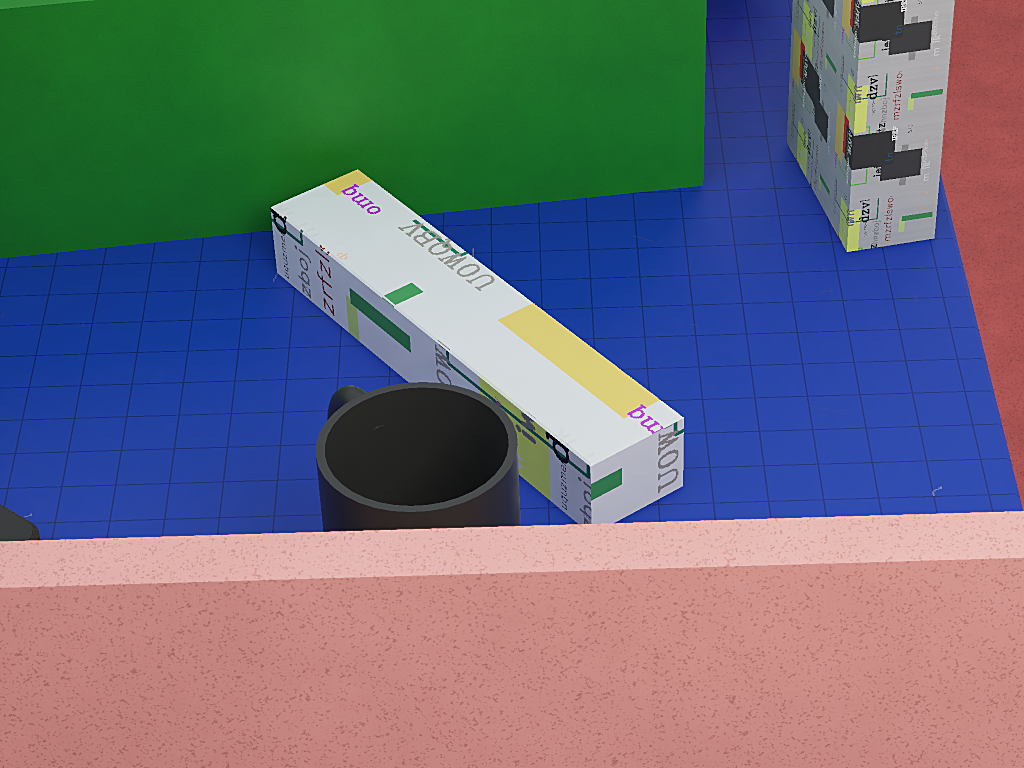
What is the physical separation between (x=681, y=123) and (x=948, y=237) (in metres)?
0.12

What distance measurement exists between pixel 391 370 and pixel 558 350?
8.3cm

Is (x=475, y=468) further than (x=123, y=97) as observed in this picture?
No

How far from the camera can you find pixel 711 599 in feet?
2.52

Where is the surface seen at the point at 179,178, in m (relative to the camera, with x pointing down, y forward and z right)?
(-0.086, 1.115, -0.140)

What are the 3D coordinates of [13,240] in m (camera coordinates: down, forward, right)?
(-0.061, 1.123, -0.211)

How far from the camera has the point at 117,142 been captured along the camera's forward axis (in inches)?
43.32

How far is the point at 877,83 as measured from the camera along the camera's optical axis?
106.2 cm

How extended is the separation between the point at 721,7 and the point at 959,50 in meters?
1.71

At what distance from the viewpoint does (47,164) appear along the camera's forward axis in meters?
1.10

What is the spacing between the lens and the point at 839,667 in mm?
785

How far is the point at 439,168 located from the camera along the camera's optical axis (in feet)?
3.71

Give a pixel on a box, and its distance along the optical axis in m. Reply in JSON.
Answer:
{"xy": [480, 346], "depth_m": 1.013}

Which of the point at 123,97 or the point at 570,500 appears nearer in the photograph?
the point at 570,500

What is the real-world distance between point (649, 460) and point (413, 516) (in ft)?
0.49

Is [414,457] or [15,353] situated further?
[15,353]

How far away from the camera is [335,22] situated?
1.08 metres

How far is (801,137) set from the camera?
1153 millimetres
